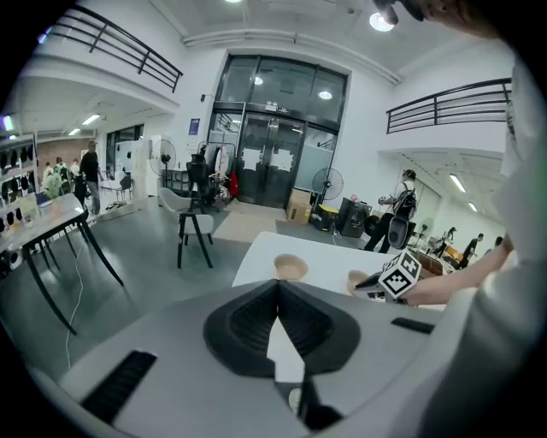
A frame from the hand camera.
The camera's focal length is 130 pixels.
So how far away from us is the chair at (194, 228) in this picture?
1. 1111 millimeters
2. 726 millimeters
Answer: 1. 1111 millimeters
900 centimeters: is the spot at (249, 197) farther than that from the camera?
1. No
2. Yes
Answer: 1. No
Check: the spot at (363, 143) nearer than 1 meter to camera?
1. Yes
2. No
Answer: 2. No
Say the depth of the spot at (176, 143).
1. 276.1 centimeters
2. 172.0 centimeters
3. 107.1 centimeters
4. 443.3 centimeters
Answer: 1. 276.1 centimeters
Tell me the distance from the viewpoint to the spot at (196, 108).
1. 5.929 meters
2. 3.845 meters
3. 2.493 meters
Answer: 3. 2.493 meters
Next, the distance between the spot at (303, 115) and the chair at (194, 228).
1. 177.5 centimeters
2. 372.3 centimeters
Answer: 2. 372.3 centimeters
